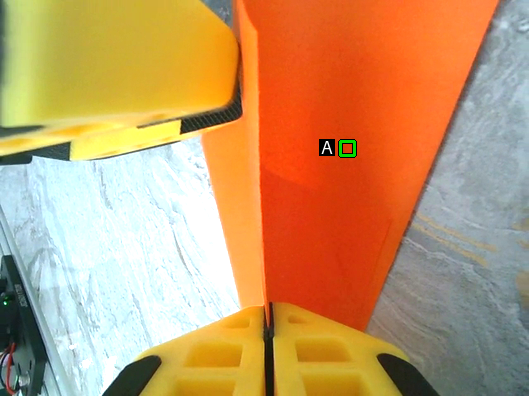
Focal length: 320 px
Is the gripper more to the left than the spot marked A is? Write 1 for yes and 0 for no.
1
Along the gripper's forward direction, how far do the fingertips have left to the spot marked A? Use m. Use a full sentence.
The approach depth from the fingertips to the spot marked A is about 0.019 m.
